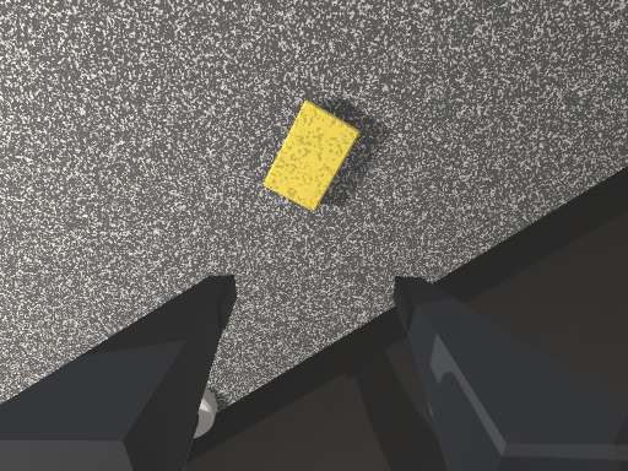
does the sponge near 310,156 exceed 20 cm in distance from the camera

yes

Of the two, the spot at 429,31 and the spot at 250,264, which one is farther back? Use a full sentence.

Checking the spot at 429,31 against the spot at 250,264, the farther from the camera turns out to be the spot at 250,264.

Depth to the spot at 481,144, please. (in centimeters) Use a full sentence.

Measured from the camera, the spot at 481,144 is 33.6 cm away.

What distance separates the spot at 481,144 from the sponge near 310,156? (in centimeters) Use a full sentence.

Measured in 3D, the distance from the spot at 481,144 to the sponge near 310,156 is 17.4 cm.

